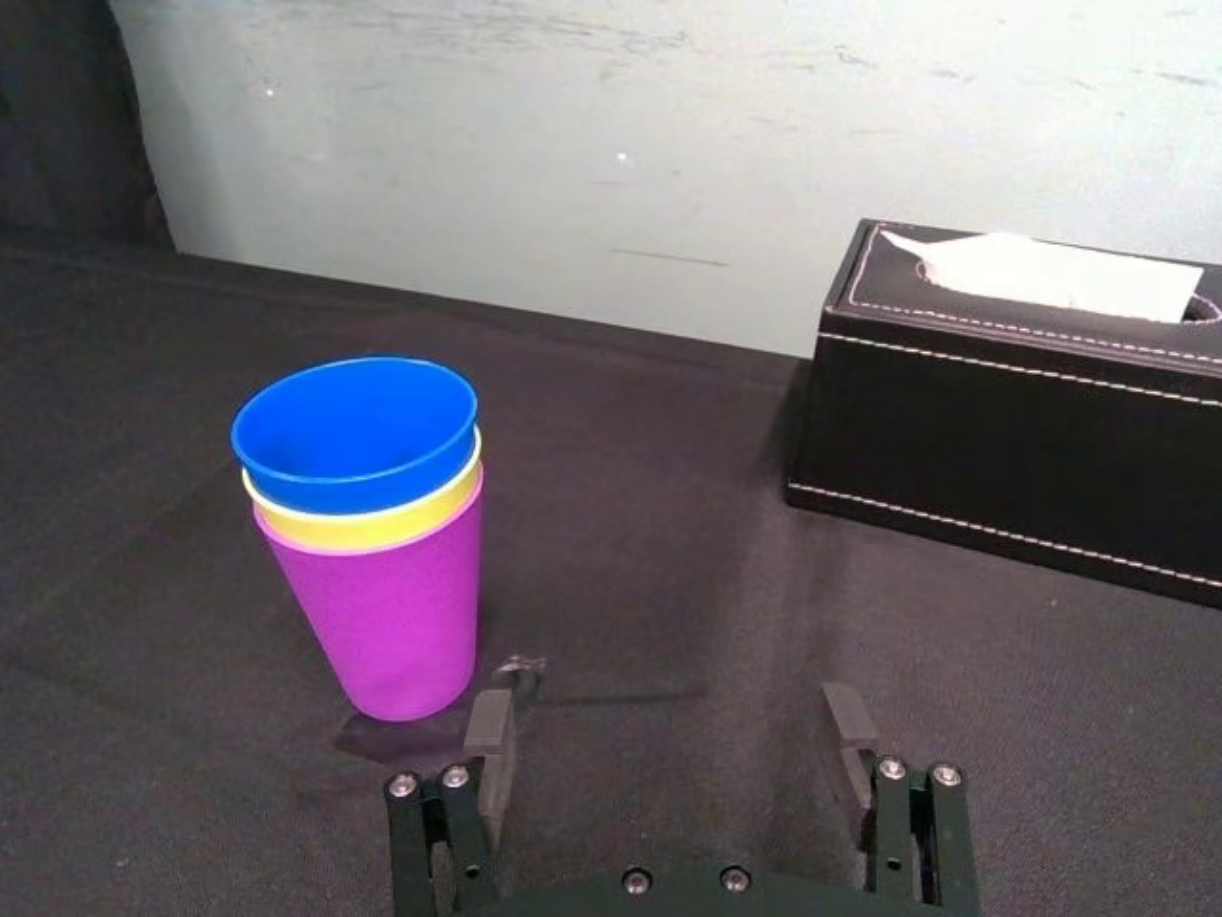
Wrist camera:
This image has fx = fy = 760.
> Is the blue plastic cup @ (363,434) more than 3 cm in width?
Yes
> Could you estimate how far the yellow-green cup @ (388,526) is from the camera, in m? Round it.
Approximately 0.19 m
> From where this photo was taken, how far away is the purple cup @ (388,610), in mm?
Approximately 205 mm
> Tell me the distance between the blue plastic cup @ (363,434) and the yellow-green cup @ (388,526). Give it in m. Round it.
Approximately 0.05 m
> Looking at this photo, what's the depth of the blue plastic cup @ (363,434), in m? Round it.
Approximately 0.23 m
